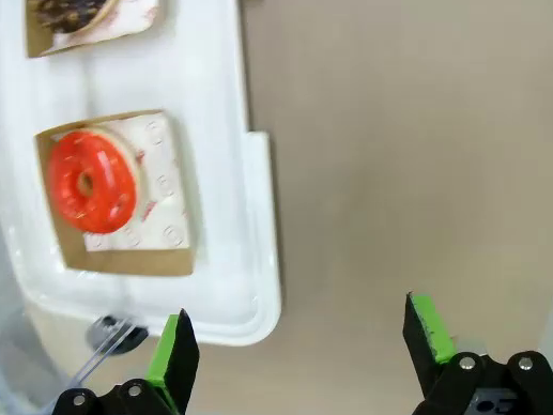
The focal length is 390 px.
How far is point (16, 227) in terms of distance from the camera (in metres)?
0.358

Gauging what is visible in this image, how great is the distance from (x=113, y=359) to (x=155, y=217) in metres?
0.208

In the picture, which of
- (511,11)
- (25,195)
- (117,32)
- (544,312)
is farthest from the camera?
(25,195)

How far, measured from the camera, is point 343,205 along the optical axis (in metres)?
0.293

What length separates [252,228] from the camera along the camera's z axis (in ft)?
0.946

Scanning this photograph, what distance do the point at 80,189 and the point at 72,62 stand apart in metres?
0.117

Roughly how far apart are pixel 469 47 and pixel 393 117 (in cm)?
7.8

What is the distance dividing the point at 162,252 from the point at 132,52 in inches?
6.77

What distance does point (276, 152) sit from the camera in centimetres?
29.0

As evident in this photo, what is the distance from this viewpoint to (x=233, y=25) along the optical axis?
9.79 inches

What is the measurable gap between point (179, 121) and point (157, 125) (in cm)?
1.7

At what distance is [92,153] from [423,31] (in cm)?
26.5

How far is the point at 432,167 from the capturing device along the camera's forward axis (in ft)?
0.886

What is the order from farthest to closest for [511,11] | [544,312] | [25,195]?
1. [25,195]
2. [544,312]
3. [511,11]

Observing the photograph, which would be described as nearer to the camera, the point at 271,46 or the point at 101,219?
the point at 271,46

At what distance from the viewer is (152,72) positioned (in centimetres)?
28.4

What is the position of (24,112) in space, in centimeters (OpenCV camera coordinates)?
(-25.4, -9.5, 32.6)

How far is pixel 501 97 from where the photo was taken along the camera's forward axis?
9.56 inches

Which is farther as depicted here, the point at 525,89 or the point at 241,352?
the point at 241,352

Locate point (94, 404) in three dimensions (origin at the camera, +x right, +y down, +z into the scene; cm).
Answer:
(-5.2, 5.7, 9.3)

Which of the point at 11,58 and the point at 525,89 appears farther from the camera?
the point at 11,58

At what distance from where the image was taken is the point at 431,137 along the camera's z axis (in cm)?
26.3

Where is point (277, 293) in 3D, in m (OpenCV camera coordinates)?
(0.001, 0.068, 0.302)
